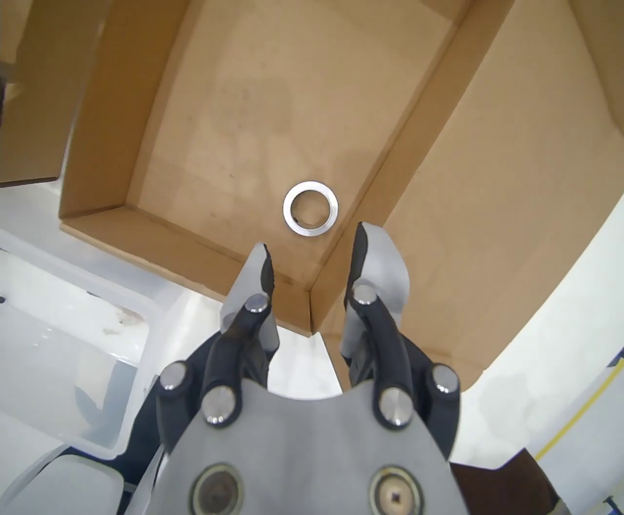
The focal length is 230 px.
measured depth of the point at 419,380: 71 mm.
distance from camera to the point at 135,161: 202 mm.
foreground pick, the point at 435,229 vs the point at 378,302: The point at 378,302.
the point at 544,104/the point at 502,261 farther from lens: The point at 502,261.
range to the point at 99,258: 154 mm.
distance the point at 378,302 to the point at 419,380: 27 mm.
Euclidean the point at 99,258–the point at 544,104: 340 mm.
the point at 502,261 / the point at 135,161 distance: 362 mm.
